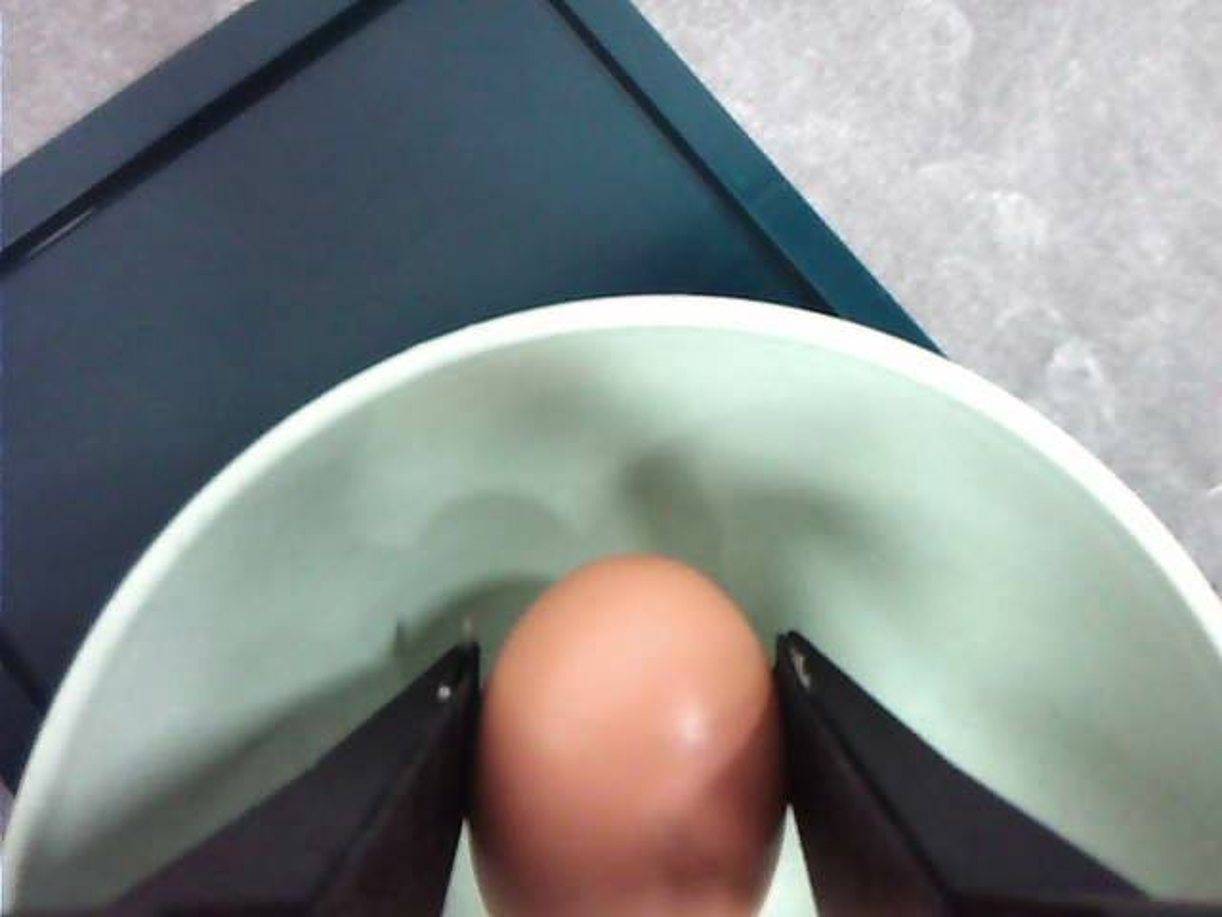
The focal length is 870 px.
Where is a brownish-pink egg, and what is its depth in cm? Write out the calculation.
Location: (631, 755)
Opposite edges: (478, 735), (781, 735)
Apparent span = 781 - 478 = 303 px
Actual span ≈ 3.7 cm
Depth = focal length * actual span / apparent span = 870 * 3.7 / 303 = 10.6 cm
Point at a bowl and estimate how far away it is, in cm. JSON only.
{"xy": [917, 575], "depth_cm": 12.0}
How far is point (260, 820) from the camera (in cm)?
8.1
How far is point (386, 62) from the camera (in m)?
0.16
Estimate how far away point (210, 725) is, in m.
0.10
